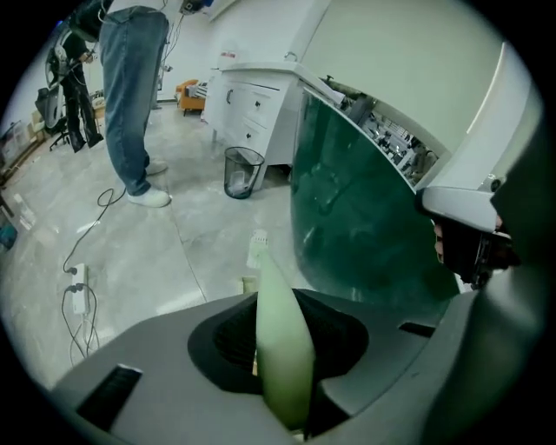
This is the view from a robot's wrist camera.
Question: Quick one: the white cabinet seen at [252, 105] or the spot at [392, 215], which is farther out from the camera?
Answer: the white cabinet seen at [252, 105]

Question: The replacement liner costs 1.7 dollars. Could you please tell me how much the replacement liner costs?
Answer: 1.7 dollars

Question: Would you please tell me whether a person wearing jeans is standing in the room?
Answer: Yes

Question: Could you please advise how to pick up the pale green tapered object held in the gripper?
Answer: Grip it gently around the middle

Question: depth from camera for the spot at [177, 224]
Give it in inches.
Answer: about 23.3in

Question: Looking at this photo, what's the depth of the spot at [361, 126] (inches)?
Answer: about 37.5in

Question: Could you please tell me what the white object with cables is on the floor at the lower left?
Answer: A power strip

